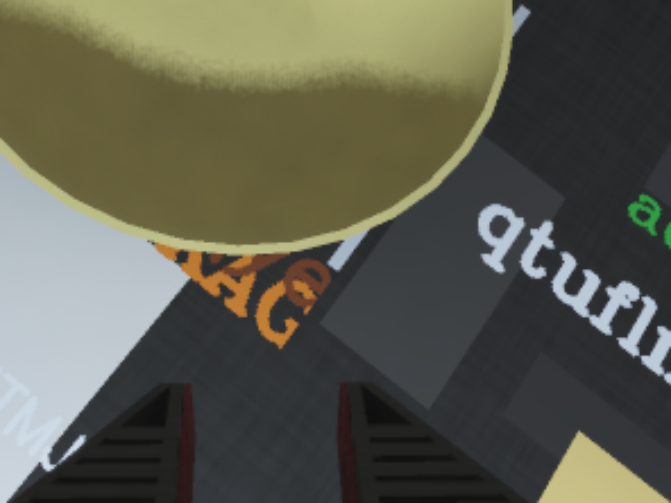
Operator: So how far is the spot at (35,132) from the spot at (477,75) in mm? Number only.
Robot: 148
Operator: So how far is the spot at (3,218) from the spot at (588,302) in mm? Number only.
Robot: 211
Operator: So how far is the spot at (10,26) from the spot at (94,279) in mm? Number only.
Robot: 91
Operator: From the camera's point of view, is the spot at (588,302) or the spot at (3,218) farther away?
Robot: spot at (588,302)
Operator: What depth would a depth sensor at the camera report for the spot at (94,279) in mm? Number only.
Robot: 301
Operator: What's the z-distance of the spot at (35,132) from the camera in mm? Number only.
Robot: 283
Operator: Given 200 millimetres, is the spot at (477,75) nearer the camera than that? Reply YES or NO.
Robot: NO
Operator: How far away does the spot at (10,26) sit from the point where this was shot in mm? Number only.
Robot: 297
